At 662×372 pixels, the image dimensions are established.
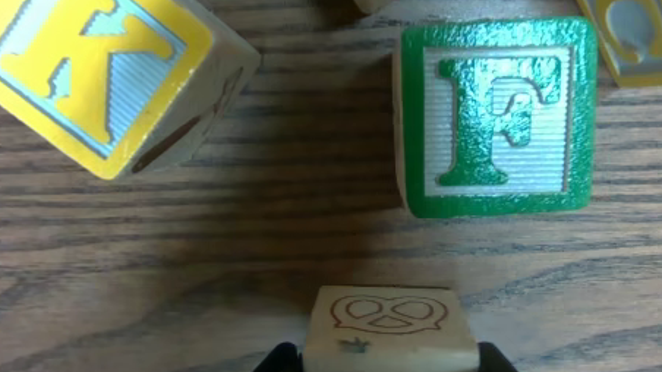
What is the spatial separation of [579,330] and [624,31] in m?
0.066

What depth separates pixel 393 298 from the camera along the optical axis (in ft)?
0.330

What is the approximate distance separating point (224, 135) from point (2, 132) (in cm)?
4.9

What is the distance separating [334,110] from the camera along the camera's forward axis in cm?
10.3

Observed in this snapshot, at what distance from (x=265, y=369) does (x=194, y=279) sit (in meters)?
0.038

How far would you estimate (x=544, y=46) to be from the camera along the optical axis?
2.65 inches

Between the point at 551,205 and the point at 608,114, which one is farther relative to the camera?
the point at 608,114

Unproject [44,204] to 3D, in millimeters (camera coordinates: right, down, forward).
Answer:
(-64, 4, 112)

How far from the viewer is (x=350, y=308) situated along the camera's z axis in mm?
97

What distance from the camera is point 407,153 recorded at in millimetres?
73

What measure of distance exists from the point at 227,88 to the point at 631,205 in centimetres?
9.0

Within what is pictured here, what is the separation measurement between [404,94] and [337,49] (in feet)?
0.114

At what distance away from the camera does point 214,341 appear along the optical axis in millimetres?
114

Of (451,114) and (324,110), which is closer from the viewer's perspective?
(451,114)

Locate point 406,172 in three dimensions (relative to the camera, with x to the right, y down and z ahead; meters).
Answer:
(0.012, -0.002, 0.073)

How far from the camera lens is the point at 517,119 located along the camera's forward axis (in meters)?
0.069

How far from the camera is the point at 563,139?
6.9cm

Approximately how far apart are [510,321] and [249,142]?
72mm

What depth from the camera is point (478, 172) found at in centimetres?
7.1

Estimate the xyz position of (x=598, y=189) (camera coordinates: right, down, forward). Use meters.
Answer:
(0.059, 0.001, 0.100)

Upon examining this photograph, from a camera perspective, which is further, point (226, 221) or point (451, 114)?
point (226, 221)
